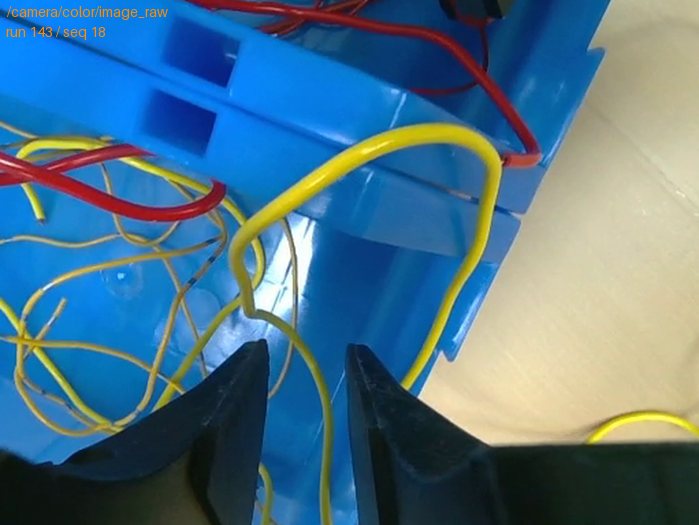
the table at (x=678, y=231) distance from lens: 7.3 in.
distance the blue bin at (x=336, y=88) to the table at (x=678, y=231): 6.2 in.
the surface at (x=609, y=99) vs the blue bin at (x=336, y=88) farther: The surface at (x=609, y=99).
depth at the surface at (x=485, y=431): 8.1 in.
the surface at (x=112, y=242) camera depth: 7.9 in.
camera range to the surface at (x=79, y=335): 8.2 in.
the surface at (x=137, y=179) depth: 7.7 in.
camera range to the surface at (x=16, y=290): 8.2 in.
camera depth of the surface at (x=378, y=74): 7.0 in.
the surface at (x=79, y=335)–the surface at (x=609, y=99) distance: 8.4 in.
